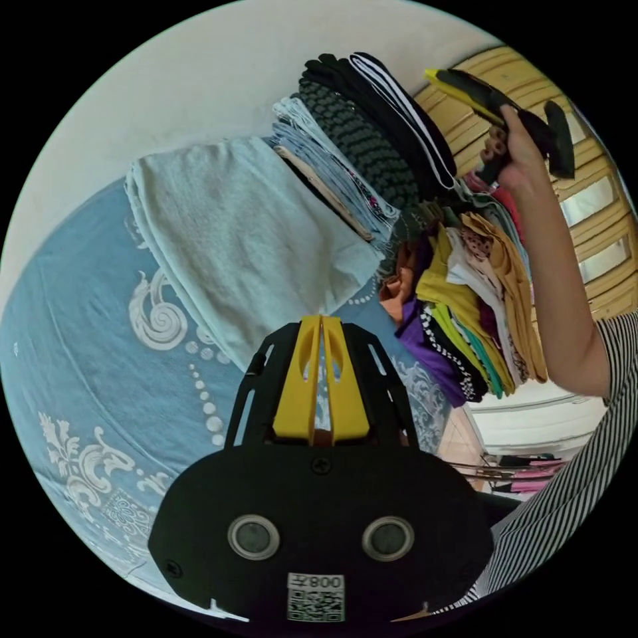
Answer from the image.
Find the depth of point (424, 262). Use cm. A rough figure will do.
About 55 cm
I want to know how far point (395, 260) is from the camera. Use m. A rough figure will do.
About 0.65 m
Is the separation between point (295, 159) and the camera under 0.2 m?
Nope
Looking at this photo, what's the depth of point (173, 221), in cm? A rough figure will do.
About 27 cm
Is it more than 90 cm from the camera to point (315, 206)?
Nope
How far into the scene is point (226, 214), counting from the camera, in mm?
About 341 mm
